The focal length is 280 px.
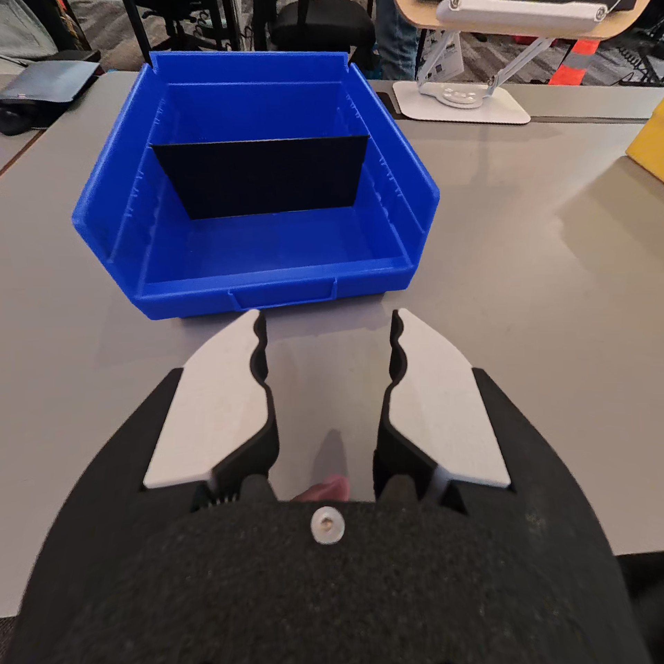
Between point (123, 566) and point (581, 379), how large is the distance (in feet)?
0.971

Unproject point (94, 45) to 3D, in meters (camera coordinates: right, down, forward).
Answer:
(-2.187, -2.643, 2.567)

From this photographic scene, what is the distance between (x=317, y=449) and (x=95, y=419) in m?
0.155

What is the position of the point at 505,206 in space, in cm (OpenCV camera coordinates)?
(21.6, -15.6, 34.8)

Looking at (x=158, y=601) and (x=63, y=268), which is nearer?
(x=158, y=601)

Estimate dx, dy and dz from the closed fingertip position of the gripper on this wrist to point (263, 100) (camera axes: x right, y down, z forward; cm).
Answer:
(-8.2, -26.9, 19.3)

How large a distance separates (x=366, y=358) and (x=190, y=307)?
139 millimetres

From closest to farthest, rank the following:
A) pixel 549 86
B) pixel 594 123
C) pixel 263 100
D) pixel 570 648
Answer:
pixel 570 648
pixel 263 100
pixel 594 123
pixel 549 86

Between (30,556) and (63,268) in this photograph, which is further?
(63,268)

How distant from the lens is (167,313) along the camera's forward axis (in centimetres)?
20.4

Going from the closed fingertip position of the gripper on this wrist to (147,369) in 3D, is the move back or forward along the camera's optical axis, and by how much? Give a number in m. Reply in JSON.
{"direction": "forward", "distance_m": 0.072}

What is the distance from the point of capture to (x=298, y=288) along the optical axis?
0.207m

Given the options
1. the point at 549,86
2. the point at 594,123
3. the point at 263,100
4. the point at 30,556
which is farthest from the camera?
the point at 549,86

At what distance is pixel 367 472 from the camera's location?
18.3 centimetres

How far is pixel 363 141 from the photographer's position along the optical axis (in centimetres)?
26.6

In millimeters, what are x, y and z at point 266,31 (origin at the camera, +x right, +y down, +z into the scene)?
(-306, -1409, 1308)

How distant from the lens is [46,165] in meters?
0.352

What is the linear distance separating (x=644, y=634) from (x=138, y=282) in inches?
14.20

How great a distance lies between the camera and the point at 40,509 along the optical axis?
165 millimetres

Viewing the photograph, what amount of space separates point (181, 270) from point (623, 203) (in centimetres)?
54.0

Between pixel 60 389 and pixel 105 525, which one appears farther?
pixel 60 389

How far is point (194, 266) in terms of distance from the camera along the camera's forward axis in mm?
270

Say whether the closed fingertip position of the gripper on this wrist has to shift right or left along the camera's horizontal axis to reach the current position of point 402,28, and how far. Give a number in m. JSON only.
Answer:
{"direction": "right", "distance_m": 0.321}

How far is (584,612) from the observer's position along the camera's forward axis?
0.043 m

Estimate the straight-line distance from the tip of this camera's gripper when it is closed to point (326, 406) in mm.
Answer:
90

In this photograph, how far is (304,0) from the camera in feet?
3.602

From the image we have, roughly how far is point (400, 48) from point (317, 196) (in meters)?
1.598
